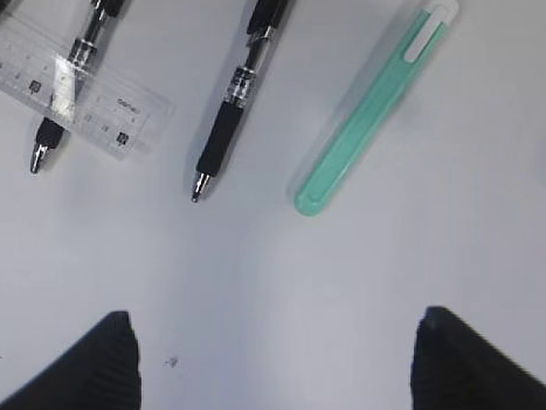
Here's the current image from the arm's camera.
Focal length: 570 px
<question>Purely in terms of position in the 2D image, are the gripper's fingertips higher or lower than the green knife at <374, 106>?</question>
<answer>Lower</answer>
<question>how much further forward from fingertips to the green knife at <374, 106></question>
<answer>18.0 cm</answer>
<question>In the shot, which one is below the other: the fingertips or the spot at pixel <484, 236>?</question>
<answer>The fingertips</answer>
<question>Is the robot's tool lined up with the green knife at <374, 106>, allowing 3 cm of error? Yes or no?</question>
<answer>No</answer>
